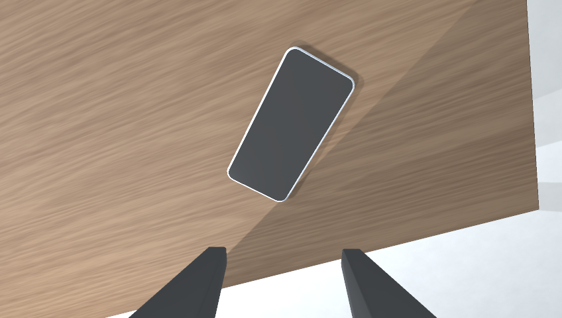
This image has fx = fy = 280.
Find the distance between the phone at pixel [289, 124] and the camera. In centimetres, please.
about 28.9 cm
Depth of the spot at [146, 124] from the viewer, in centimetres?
about 30.6 cm
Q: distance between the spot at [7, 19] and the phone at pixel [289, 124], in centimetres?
about 29.7 cm
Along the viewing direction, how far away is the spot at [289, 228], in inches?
about 13.5 in
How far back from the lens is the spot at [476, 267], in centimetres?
about 108.6 cm
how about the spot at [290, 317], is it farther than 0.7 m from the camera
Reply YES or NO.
YES
